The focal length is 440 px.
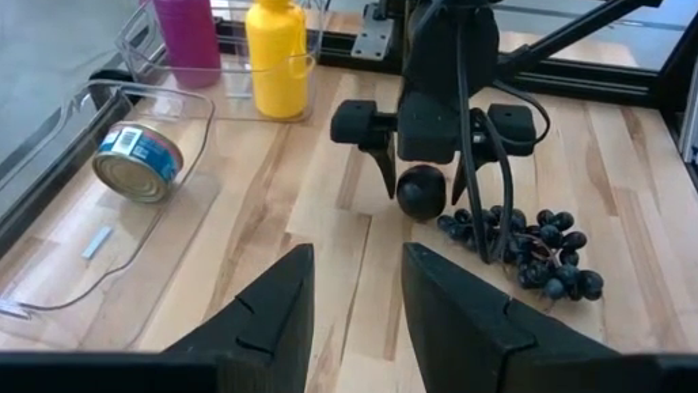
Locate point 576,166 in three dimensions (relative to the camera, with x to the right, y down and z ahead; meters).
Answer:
(0.276, -0.037, 0.551)

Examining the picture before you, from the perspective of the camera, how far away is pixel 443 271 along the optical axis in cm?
9.0

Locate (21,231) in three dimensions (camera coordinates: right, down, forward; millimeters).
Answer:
(-349, 38, 444)

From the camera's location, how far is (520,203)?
508 millimetres

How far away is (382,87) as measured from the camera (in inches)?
25.44

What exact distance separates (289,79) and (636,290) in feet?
1.421

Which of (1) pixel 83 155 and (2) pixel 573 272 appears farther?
(1) pixel 83 155

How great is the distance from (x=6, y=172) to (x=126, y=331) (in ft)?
5.720

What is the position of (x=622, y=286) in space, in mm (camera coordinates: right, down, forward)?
(263, 86, 442)

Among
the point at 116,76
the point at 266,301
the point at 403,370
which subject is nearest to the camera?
the point at 266,301

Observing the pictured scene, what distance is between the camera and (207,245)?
44.9 centimetres

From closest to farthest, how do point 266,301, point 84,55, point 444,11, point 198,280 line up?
1. point 266,301
2. point 444,11
3. point 198,280
4. point 84,55

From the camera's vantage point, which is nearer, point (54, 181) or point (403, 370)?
point (403, 370)

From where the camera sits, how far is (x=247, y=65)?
0.652 metres

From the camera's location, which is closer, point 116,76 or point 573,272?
point 573,272

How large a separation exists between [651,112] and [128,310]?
0.704 metres

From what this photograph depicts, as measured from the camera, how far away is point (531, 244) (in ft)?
1.416

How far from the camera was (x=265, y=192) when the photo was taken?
0.501 metres

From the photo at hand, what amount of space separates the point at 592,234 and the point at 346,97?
0.350m

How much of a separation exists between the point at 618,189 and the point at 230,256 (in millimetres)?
448

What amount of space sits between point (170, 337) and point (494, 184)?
385 mm

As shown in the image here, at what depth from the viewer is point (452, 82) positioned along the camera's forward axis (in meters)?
0.330

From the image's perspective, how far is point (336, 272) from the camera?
1.428ft
